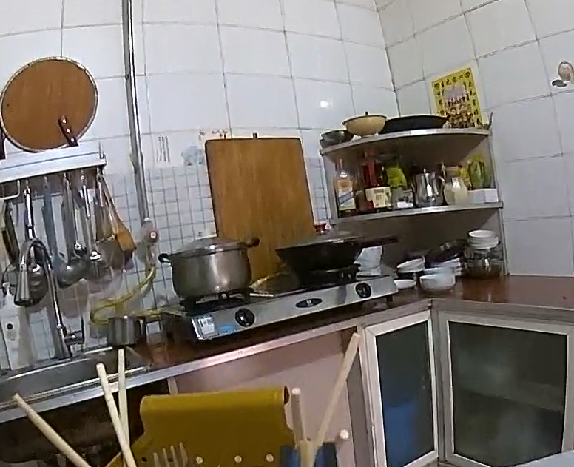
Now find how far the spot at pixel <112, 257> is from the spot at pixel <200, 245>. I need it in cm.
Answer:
~36.0cm
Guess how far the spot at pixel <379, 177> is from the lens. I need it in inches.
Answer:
~76.4in
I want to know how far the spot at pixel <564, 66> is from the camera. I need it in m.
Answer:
~1.471m
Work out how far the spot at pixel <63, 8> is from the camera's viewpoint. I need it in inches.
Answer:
~59.1in
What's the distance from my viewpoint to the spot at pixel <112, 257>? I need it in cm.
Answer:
~145.8cm
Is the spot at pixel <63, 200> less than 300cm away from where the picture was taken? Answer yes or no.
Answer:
yes
